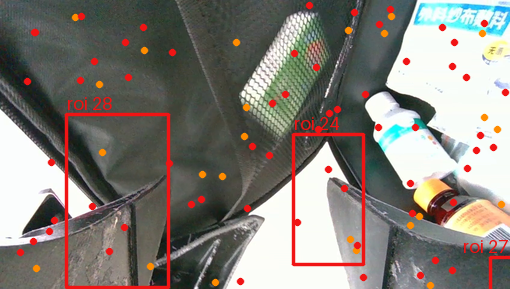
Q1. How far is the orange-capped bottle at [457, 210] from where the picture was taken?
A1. about 197 millimetres

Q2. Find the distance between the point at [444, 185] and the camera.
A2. about 224 millimetres

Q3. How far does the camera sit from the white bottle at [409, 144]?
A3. about 234 millimetres

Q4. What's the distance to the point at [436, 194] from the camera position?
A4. about 220 millimetres

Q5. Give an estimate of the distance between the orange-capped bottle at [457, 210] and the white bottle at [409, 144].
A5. about 65 millimetres

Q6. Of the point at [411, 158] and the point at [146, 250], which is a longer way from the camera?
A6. the point at [411, 158]

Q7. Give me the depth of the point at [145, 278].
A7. about 112 millimetres

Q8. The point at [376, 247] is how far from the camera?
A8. about 89 millimetres

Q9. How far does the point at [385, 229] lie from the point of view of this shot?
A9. about 84 millimetres

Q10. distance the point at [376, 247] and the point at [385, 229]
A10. about 10 millimetres

